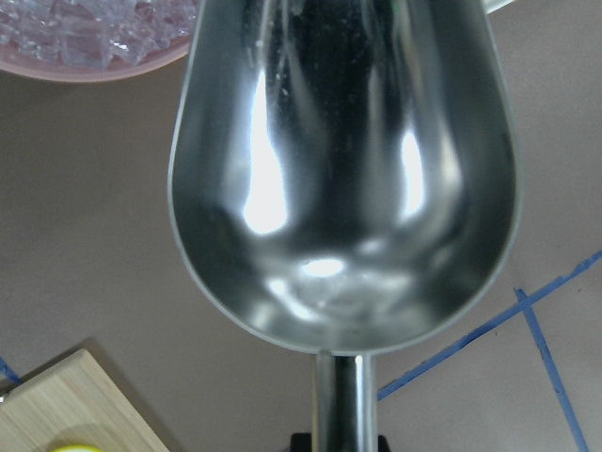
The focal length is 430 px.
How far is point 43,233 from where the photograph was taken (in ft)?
1.009

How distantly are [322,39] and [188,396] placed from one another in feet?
1.000

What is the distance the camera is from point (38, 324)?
319mm

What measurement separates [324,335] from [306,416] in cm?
28.4

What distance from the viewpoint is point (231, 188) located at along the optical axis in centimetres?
15.8

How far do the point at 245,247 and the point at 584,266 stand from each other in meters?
0.394

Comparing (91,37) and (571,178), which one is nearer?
(91,37)

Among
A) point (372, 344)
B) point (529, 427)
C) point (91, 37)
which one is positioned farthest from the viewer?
point (529, 427)

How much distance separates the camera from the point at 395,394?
15.72 inches

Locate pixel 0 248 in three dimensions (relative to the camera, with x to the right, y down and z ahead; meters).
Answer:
(-0.211, 0.016, 0.303)

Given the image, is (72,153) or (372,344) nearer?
(372,344)

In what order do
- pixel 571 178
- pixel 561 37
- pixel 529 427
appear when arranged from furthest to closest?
pixel 529 427
pixel 571 178
pixel 561 37

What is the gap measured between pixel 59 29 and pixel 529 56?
0.347m

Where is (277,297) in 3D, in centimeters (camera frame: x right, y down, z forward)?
(-0.8, 2.4, 14.4)

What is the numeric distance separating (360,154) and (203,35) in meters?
0.075

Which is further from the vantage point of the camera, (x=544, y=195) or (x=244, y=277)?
(x=544, y=195)

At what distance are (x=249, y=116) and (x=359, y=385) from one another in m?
0.099

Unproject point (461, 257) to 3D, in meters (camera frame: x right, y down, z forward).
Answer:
(0.056, 0.012, 0.152)

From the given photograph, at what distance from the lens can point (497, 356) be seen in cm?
41.5

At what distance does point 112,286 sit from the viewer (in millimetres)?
326

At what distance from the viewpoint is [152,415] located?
353 mm

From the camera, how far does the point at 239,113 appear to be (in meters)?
0.160

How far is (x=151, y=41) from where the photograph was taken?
24.7cm
